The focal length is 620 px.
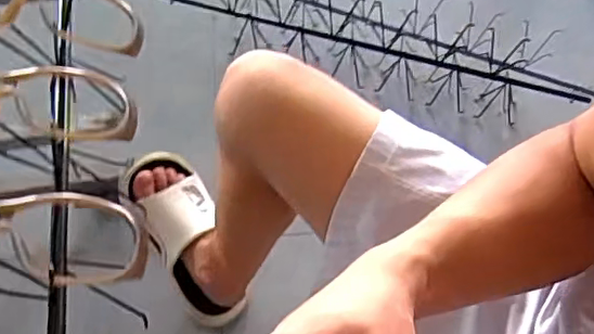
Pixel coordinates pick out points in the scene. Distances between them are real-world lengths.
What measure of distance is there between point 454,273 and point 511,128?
0.779 m

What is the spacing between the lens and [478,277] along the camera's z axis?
352mm

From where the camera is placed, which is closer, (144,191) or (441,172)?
(441,172)

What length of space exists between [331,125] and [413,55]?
559 mm

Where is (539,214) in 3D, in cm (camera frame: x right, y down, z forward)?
(14.6, 2.8, 36.4)

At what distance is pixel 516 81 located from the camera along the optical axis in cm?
99.4

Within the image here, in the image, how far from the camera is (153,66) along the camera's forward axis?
1.096 m

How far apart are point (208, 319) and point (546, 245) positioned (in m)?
0.538

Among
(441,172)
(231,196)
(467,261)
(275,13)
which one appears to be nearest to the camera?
(467,261)

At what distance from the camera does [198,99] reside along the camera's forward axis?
116.6 cm

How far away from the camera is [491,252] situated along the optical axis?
0.352 meters

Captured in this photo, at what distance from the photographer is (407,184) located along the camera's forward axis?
46.9 centimetres

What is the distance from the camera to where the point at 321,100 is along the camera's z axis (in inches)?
19.10

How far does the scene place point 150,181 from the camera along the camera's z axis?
0.790m

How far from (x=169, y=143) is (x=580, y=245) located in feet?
2.898

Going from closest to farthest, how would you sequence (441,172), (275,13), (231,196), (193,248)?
(441,172) < (231,196) < (193,248) < (275,13)

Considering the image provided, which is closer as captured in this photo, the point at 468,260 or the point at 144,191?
the point at 468,260

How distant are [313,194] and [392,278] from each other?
7.68 inches

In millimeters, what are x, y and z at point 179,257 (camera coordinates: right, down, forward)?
(-148, 114, 792)

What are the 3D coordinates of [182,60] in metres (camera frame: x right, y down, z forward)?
(-0.205, -0.192, 1.113)

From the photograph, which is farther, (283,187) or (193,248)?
(193,248)

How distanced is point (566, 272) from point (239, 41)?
2.623 ft

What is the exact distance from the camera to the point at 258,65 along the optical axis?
0.492 meters
